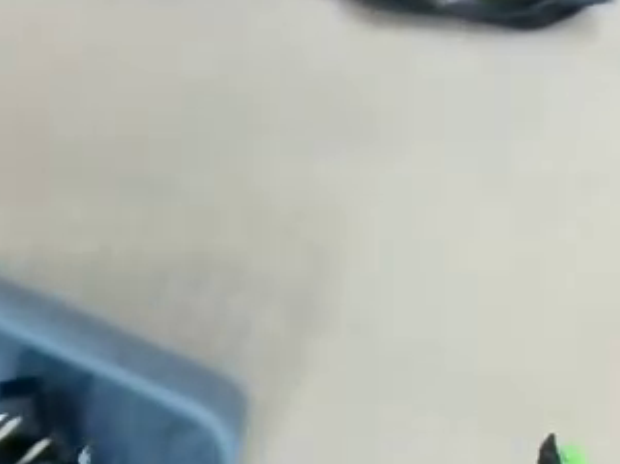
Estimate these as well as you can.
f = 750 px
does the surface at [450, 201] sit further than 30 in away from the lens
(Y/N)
N.
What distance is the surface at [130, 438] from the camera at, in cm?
36.1 cm.
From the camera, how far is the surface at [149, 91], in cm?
37.4 cm.
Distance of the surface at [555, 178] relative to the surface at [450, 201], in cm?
5.6 cm.
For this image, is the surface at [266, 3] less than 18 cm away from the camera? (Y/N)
N.
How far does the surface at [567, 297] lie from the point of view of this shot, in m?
0.361 m.
